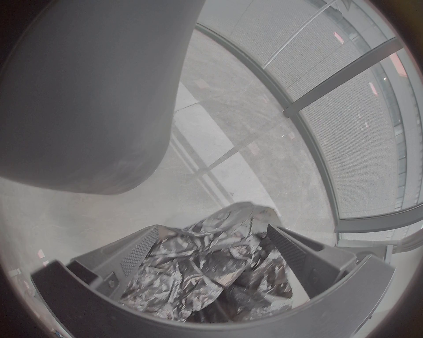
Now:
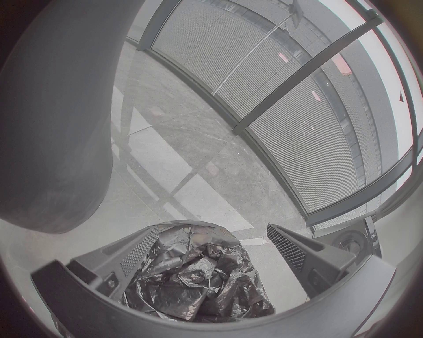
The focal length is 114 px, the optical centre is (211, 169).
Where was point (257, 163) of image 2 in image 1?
[304, 152]
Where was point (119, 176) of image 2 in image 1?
[173, 146]
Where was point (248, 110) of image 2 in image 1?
[301, 92]
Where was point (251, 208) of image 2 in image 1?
[289, 196]
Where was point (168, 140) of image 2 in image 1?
[220, 115]
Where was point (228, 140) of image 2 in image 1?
[279, 122]
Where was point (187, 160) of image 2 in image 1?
[237, 137]
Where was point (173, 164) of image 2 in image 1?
[224, 140]
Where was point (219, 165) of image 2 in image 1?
[267, 147]
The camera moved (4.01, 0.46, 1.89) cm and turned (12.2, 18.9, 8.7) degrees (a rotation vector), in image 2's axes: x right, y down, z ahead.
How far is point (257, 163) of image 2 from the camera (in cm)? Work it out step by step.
Same point in image 1: (304, 152)
Lens distortion: too large to triangulate
Estimated depth: about 94.0 cm
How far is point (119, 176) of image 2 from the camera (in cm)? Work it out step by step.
Same point in image 1: (173, 146)
Lens distortion: too large to triangulate
Estimated depth: about 29.3 cm
